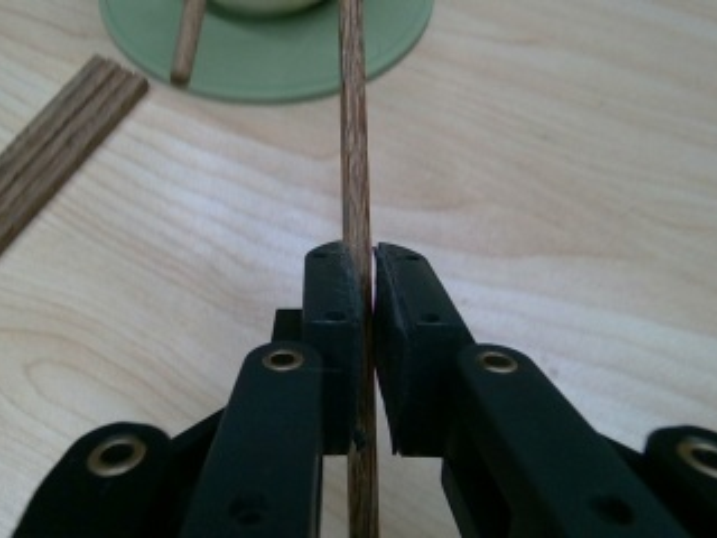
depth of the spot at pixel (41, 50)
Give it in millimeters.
206 millimeters
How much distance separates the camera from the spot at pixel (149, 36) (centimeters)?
20.9 centimeters
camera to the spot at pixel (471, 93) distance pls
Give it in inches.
8.5 inches
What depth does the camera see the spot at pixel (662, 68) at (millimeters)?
235 millimeters
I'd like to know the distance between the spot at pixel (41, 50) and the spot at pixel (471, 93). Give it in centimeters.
19.2 centimeters
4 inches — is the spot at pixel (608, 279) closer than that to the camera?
no
